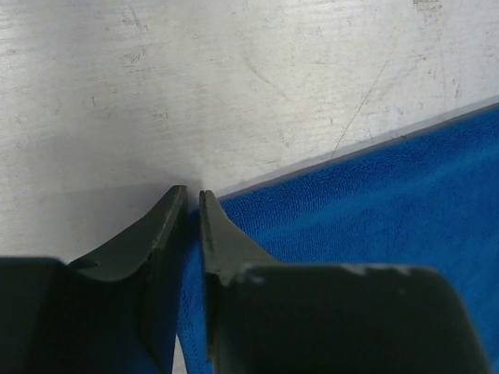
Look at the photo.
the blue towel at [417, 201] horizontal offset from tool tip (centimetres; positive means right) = +12
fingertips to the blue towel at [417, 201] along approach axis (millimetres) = 24
